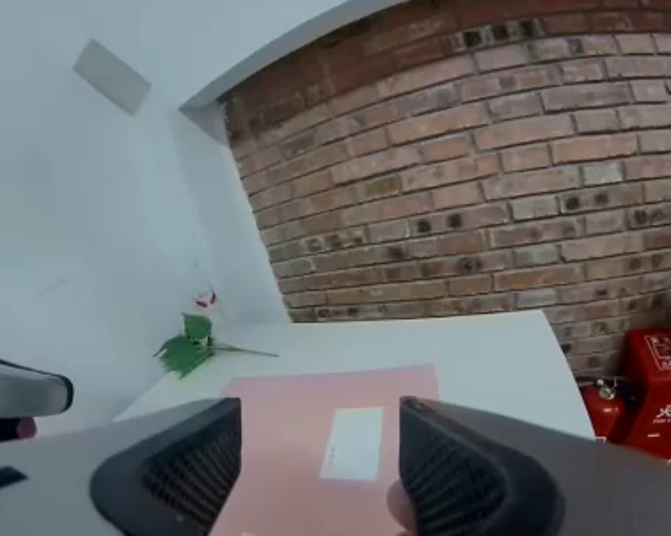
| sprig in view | yes |
